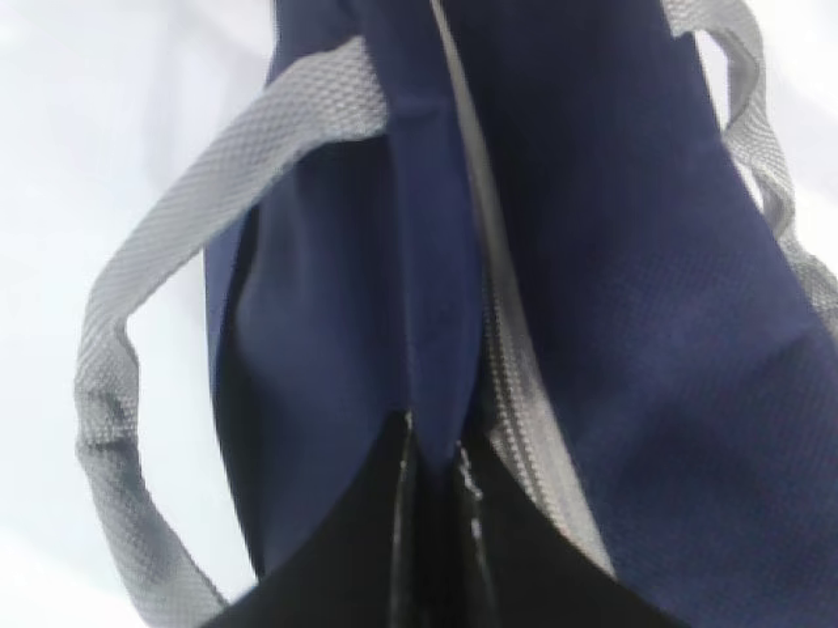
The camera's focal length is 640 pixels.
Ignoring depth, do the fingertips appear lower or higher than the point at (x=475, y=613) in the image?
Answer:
higher
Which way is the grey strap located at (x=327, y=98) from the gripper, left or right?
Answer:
left
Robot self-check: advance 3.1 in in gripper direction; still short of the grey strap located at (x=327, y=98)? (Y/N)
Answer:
N
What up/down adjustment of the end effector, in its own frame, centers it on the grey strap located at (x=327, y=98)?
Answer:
up by 2.5 in
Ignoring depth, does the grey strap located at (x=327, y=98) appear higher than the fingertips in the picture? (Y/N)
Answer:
Y
